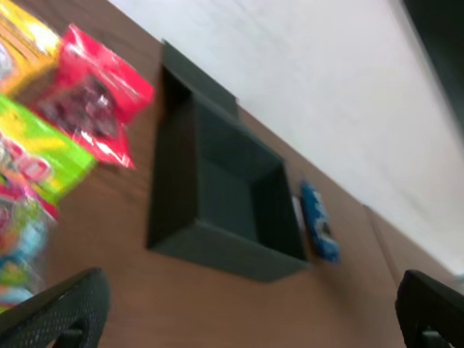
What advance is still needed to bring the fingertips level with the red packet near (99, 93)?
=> Roughly 253 millimeters.
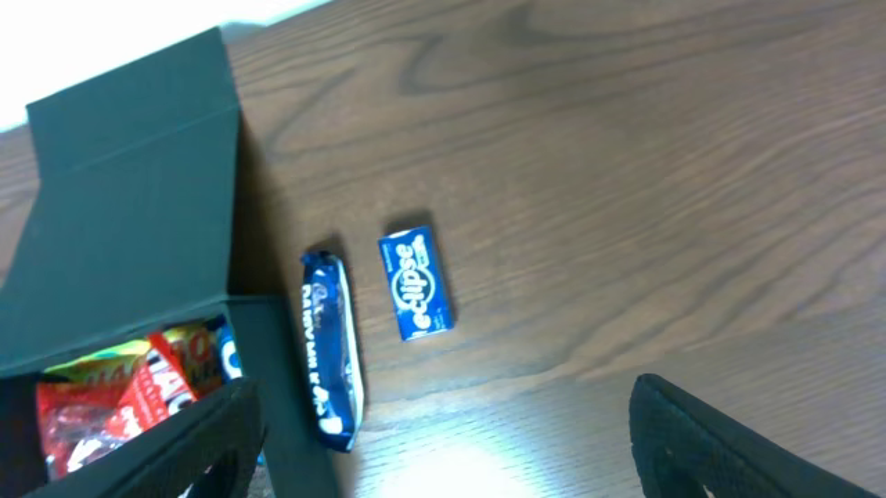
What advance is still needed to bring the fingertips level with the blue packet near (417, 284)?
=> Roughly 213 millimeters.
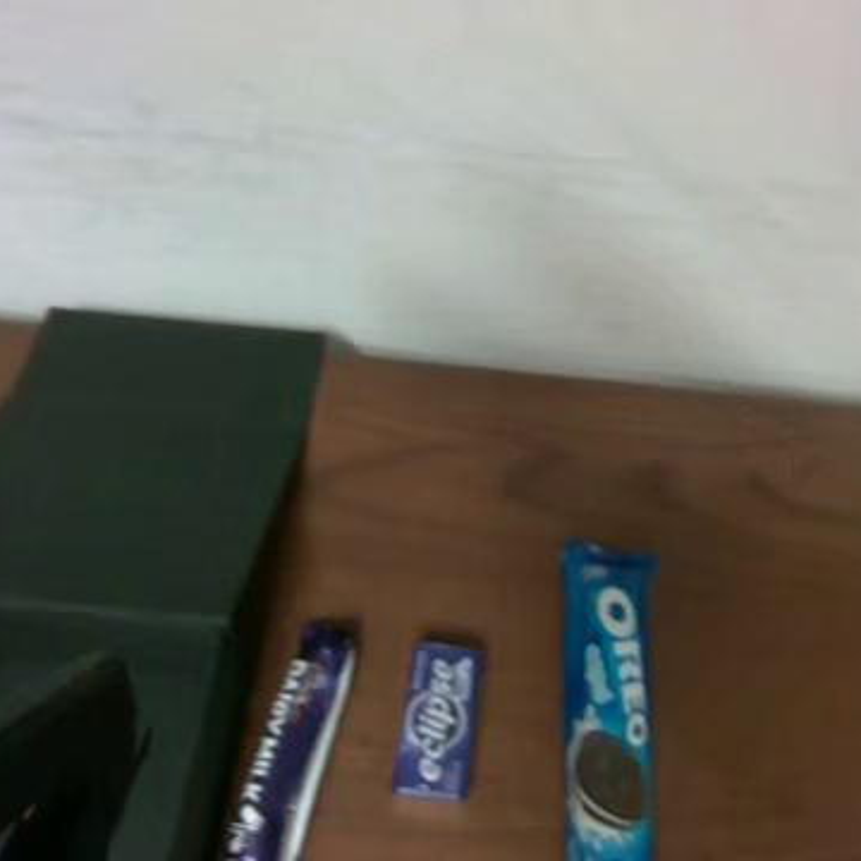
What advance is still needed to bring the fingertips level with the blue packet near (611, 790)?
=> Roughly 207 millimeters.
